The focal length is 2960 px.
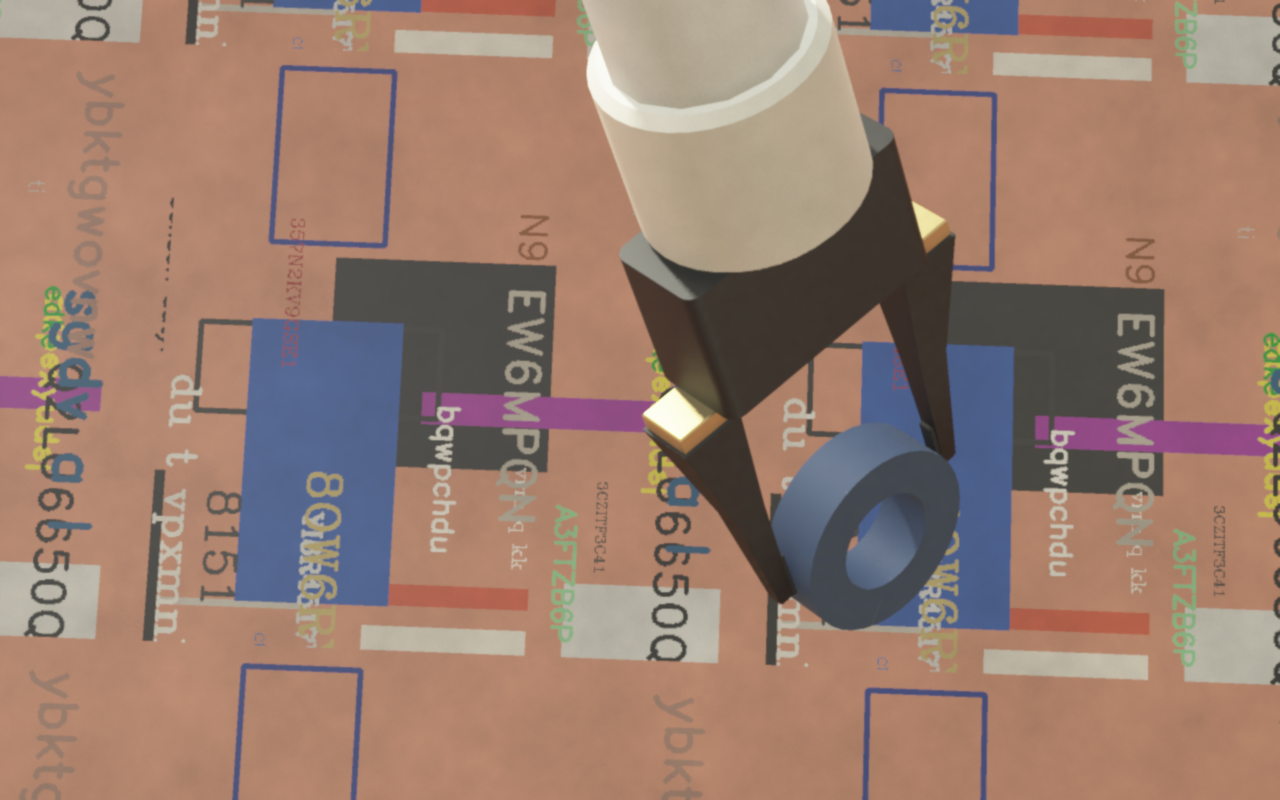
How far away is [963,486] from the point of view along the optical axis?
1.760 m

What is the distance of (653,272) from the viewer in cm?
77.5

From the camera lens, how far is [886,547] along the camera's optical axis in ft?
2.927

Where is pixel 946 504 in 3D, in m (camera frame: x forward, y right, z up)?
(0.885, 0.092, -0.031)

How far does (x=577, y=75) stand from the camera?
1.808 metres

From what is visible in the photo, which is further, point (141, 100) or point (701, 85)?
point (141, 100)

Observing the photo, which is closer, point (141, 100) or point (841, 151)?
point (841, 151)

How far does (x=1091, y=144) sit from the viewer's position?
5.909 feet

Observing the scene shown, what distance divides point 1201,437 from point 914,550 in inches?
36.05

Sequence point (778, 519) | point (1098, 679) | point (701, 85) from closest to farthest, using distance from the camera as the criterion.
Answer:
point (701, 85) < point (778, 519) < point (1098, 679)

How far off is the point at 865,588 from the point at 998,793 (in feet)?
2.874

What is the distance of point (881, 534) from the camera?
89.5 cm

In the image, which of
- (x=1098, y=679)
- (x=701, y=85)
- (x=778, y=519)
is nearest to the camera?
(x=701, y=85)

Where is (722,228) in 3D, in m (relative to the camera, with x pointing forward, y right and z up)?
(0.751, 0.021, 0.043)

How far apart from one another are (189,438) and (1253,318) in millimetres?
642

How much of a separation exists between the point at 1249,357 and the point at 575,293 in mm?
406

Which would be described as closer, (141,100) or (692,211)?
(692,211)

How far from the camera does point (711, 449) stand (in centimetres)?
80.5

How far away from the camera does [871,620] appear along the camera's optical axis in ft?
2.908

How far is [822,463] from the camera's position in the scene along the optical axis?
861mm

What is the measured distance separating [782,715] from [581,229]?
1.038 feet

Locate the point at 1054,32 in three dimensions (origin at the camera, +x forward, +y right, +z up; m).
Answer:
(1.815, 0.254, 0.225)

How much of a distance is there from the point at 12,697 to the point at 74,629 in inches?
2.09
